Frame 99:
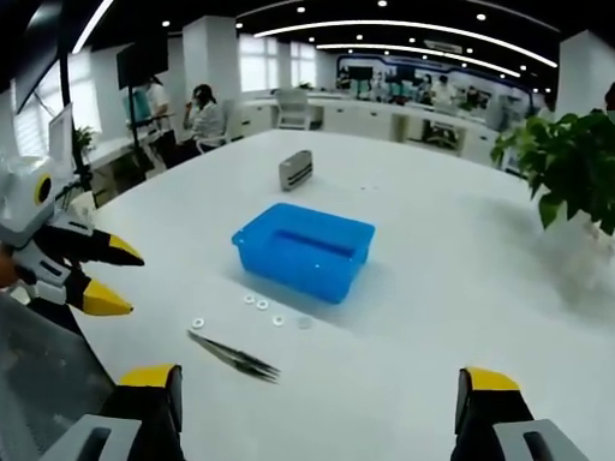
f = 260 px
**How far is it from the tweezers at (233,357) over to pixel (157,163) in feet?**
7.9 ft.

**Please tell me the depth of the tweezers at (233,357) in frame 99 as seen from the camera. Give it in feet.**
0.8 ft.

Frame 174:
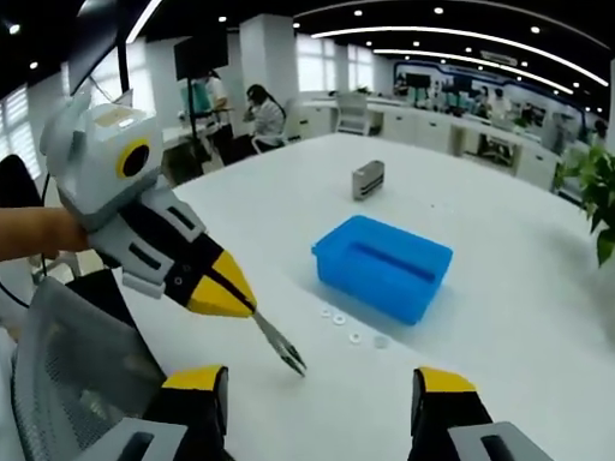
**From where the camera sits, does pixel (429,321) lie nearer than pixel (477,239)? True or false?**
True.

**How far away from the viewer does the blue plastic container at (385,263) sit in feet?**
1.2 ft.

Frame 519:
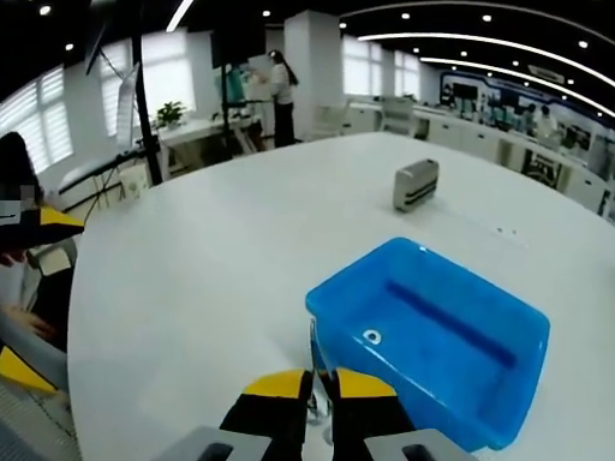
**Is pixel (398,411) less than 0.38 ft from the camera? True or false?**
True.

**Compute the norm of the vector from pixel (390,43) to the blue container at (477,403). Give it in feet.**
22.3 ft.

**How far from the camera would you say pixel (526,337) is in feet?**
0.4 ft.

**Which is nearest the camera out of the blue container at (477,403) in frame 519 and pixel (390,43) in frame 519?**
The blue container at (477,403) in frame 519.

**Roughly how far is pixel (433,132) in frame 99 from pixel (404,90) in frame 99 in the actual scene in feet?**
3.9 ft.

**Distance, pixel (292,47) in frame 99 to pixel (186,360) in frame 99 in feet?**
22.7 ft.

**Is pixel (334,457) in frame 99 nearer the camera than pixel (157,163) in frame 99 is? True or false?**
True.

